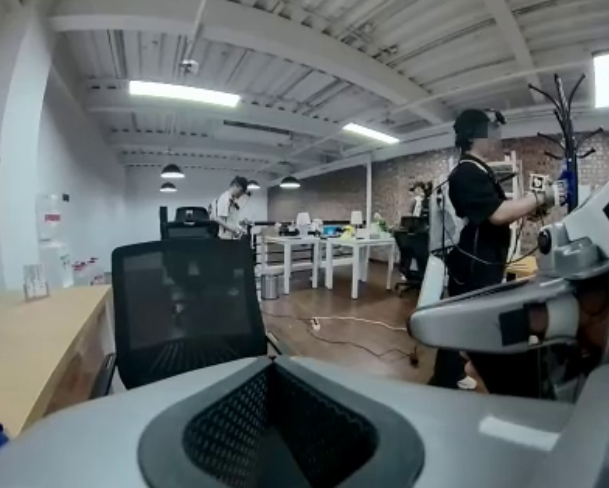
If I'm looking through this camera, how far away is point <120, 226>?
a. 220 centimetres
b. 426 centimetres
c. 114 centimetres
d. 822 centimetres
b
If I'm looking through this camera, how far away is point <165, 299>?
a. 33 centimetres
b. 93 centimetres
c. 66 centimetres
d. 47 centimetres
c
If I'm looking through this camera, how far away is point <149, 55>?
a. 1612 centimetres
b. 388 centimetres
c. 190 centimetres
d. 791 centimetres
c
If I'm looking through this camera, how far away is point <325, 191>?
a. 552 centimetres
b. 5214 centimetres
c. 1167 centimetres
d. 2467 centimetres
a
If I'm looking through this camera, how far away is point <199, 146>?
a. 808 centimetres
b. 250 centimetres
c. 450 centimetres
c
If I'm looking through this camera, how far away is point <320, 112>?
a. 283 centimetres
b. 413 centimetres
b
How far is point <370, 146> from where the picture was taken?
a. 523 centimetres
b. 1014 centimetres
c. 270 centimetres
d. 139 centimetres
a
Estimate the real-world distance between point <325, 191> and point <149, 55>.
a. 745 centimetres
b. 435 centimetres
c. 1276 centimetres
d. 254 centimetres
b
